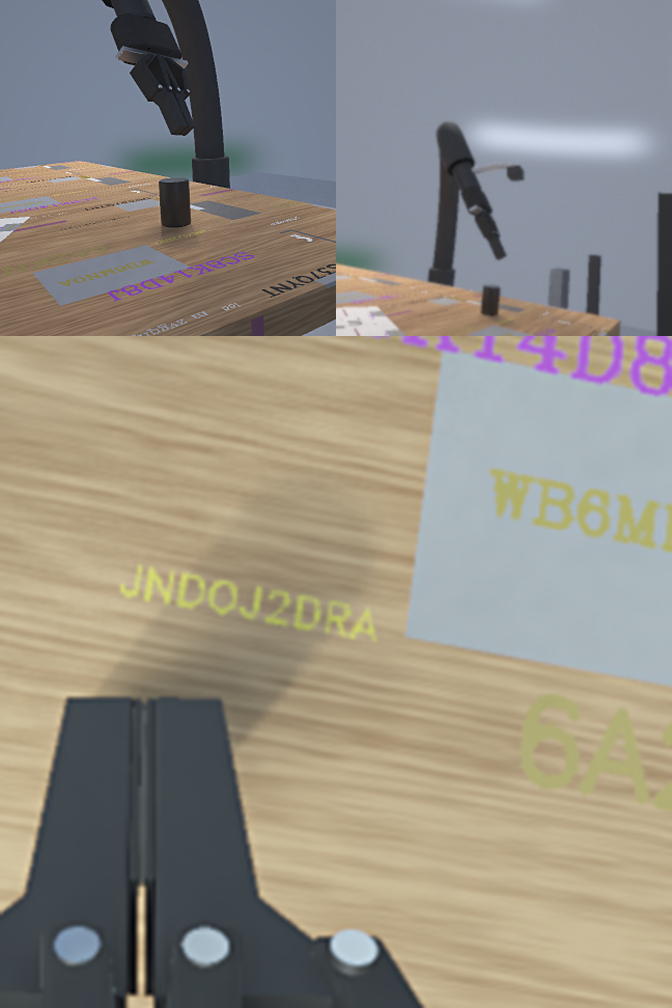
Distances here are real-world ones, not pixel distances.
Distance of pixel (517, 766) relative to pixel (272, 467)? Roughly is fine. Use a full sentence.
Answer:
The 3D distance between pixel (272, 467) and pixel (517, 766) comes to 10 cm.
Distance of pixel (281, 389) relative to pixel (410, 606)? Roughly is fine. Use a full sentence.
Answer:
The 3D distance between pixel (410, 606) and pixel (281, 389) comes to 7 cm.
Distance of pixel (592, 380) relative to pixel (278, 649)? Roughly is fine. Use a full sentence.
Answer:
The 3D distance between pixel (278, 649) and pixel (592, 380) comes to 11 cm.
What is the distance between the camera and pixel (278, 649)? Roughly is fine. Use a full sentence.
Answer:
Along the camera's viewing axis, pixel (278, 649) is 28 cm out.
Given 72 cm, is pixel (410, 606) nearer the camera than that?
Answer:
yes
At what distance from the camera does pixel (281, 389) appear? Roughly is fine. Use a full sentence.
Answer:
Seen from the camera, pixel (281, 389) lies at a depth of 28 cm.
